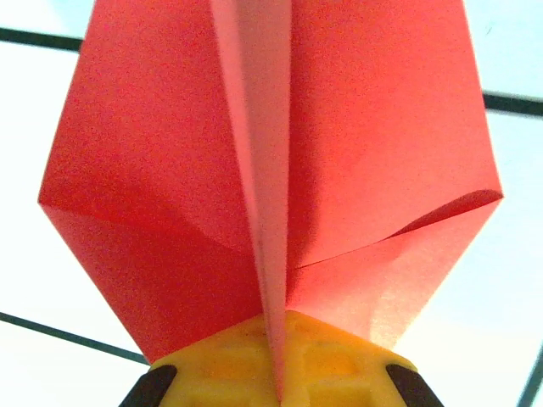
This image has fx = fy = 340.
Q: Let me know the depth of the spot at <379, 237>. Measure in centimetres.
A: 8.9
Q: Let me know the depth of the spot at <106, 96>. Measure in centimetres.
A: 9.1
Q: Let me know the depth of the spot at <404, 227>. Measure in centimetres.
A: 8.8
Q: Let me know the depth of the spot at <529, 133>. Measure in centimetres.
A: 7.8
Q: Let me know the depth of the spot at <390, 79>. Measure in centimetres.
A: 8.0
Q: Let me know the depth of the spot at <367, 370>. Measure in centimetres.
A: 6.1
